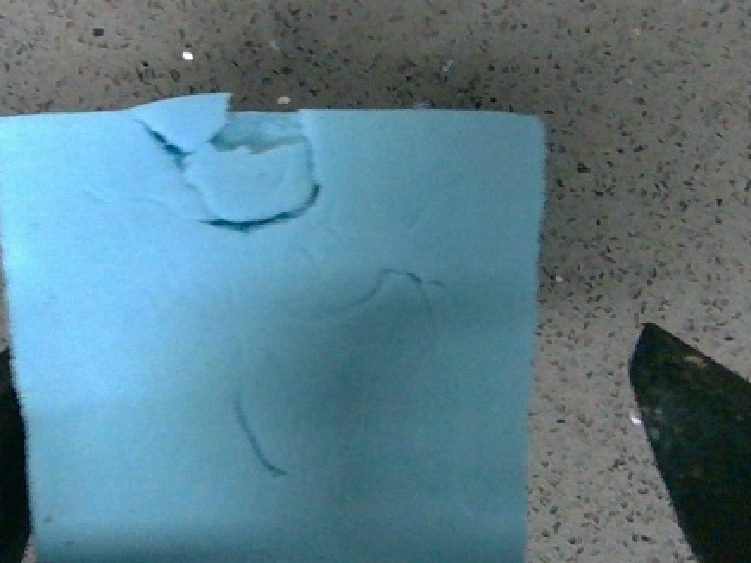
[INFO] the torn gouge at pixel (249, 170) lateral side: left
